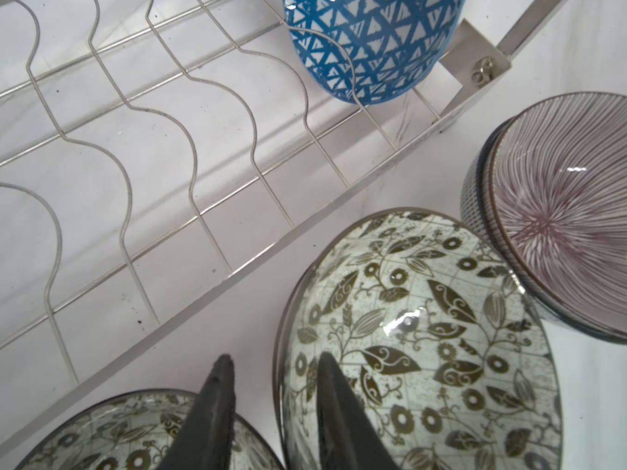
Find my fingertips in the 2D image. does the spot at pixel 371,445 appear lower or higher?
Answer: lower
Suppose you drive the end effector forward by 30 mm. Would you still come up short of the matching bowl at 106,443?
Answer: no
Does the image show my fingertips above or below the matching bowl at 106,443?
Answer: above
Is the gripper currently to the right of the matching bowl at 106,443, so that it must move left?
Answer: yes
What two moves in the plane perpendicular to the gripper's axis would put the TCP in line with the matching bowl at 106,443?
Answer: left 72 mm, down 62 mm
